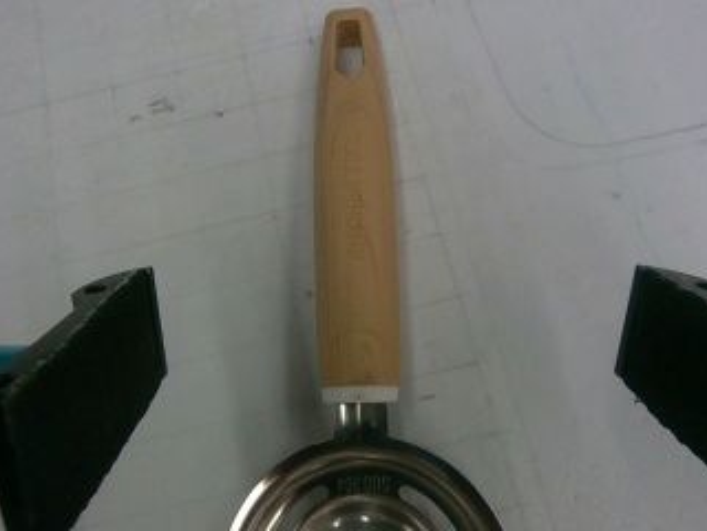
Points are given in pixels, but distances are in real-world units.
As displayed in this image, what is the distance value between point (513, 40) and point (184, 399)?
0.153m

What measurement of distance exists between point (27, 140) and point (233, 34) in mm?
78

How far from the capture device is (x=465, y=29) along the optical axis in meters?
0.161

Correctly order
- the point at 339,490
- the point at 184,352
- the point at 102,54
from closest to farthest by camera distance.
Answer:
the point at 339,490 < the point at 184,352 < the point at 102,54

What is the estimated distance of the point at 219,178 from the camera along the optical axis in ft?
0.499

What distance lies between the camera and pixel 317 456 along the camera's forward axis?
11.9 cm

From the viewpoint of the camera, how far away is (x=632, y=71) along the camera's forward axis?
15.6cm

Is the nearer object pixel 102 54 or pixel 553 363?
pixel 553 363

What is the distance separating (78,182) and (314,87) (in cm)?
8.3

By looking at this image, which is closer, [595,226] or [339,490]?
[339,490]

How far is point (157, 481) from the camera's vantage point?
0.132 meters

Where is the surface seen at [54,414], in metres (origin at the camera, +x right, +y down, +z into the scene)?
(-0.039, 0.020, 0.062)

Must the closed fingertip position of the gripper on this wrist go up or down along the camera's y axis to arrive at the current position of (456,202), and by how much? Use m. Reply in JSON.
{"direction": "up", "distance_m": 0.026}

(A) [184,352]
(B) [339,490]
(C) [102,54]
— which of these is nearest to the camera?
(B) [339,490]

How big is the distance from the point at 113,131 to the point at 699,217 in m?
0.185

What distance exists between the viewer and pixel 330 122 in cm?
13.6

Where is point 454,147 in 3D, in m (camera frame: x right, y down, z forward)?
(0.031, -0.037, 0.152)

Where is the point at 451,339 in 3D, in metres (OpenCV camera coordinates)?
(0.028, 0.021, 0.138)

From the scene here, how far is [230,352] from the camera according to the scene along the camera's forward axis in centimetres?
13.9

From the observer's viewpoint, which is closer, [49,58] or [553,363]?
[553,363]

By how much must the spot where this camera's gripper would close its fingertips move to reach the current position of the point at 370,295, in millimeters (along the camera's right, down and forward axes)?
(-1, 1, 9)

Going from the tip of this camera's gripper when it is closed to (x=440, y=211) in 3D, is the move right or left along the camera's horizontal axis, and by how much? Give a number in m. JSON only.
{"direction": "right", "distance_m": 0.021}

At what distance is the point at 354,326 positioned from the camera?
120mm

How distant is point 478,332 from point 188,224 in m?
0.093

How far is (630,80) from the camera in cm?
15.5

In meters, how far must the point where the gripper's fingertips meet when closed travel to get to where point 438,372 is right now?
0.038

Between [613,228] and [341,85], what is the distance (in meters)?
0.091
